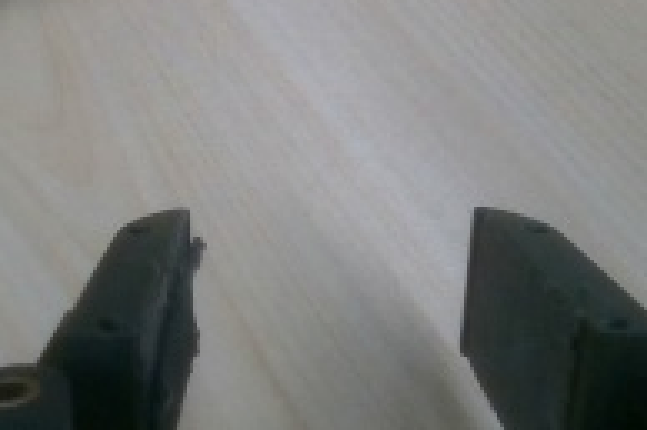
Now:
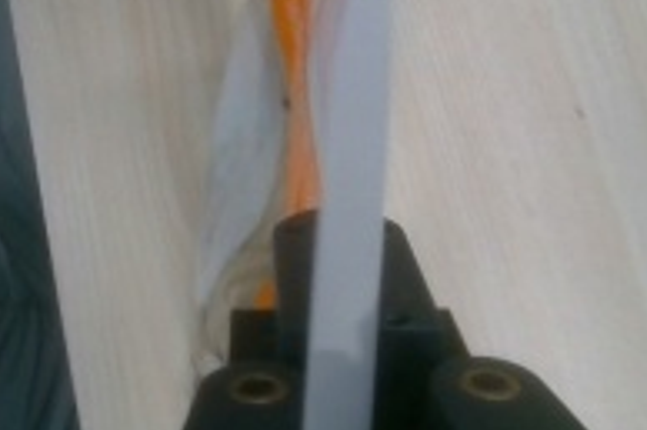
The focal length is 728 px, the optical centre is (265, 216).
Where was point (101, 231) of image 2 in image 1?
out of view
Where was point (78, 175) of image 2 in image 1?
out of view
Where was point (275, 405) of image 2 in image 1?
on the gripper
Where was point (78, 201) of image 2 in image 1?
out of view
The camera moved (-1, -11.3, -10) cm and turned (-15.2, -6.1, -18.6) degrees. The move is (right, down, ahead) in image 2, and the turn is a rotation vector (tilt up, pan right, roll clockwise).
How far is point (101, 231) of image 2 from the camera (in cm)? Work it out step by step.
Same point in image 1: out of view, so can't triangulate
Estimated depth ≈ 26.0 cm
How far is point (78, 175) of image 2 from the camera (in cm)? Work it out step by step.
Same point in image 1: out of view, so can't triangulate
Estimated depth ≈ 26.5 cm
